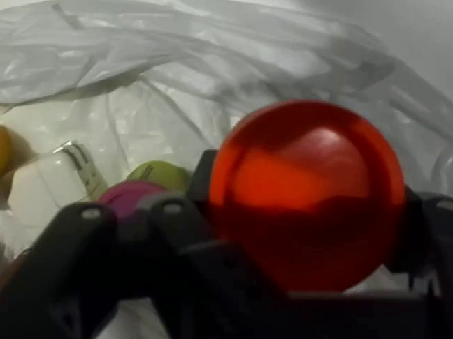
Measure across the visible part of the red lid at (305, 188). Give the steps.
Physical size ~ 5.3 cm
Opposite edges: (235, 128), (388, 259)
Apparent size = sqrt((388 - 235)**2 + (259 - 128)**2) = 201 px
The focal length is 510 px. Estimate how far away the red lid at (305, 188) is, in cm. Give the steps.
Distance = focal length * physical size / apparent size = 510 * 5.3 / 201 = 13.4 cm
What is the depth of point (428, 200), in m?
0.131
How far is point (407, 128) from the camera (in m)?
0.243
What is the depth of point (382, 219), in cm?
13.6
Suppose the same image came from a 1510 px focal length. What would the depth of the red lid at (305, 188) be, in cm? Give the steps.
Distance = focal length * physical size / apparent size = 1510 * 5.3 / 201 = 39.8 cm
